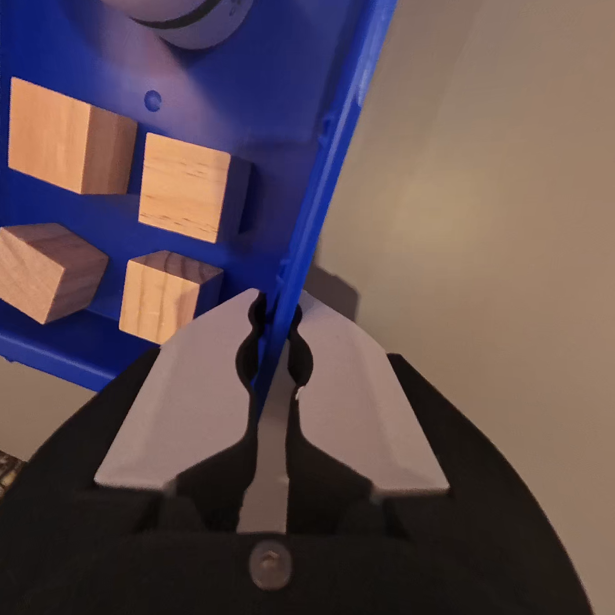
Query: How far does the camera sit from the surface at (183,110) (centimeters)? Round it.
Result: approximately 18 centimeters
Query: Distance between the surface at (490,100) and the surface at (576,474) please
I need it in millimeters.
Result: approximately 212 millimeters
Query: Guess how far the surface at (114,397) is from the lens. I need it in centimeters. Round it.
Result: approximately 8 centimeters
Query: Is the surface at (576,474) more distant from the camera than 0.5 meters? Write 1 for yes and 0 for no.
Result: 0
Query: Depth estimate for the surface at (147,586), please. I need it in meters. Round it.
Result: approximately 0.04 meters
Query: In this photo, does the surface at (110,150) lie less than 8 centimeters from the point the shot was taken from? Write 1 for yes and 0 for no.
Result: 0
